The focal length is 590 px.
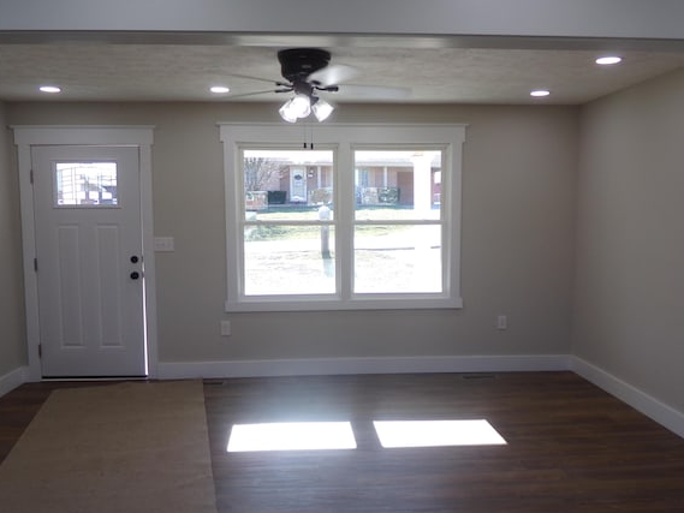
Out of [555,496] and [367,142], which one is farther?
[367,142]

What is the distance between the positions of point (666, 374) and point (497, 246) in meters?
1.79

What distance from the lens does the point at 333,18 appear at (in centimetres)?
231

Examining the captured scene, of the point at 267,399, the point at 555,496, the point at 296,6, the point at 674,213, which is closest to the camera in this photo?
the point at 296,6

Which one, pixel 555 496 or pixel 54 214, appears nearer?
pixel 555 496

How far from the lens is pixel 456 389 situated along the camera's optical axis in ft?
15.8

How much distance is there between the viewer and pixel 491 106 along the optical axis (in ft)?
17.0

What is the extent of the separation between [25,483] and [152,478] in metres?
0.66

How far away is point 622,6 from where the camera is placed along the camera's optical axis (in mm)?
2382

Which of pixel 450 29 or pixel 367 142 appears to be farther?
pixel 367 142

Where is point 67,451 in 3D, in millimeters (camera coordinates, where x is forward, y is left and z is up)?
(3686, 1696, -1207)

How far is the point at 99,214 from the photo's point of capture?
513 cm

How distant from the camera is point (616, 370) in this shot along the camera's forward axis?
4.64 meters

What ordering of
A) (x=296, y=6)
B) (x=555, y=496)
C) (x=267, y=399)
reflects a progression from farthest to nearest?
(x=267, y=399)
(x=555, y=496)
(x=296, y=6)

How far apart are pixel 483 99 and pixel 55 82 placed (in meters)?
3.22

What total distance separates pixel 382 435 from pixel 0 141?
3.83 m

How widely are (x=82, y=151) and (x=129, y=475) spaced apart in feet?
9.57

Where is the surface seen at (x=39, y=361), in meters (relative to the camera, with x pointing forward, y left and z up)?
(5.19, 2.63, -0.91)

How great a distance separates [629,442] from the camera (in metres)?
3.72

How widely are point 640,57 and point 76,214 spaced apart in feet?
14.5

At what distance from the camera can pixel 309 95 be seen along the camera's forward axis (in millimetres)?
3417

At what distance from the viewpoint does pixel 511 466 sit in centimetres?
339

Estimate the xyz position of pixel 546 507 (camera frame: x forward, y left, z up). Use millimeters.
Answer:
(2923, -1027, -1262)
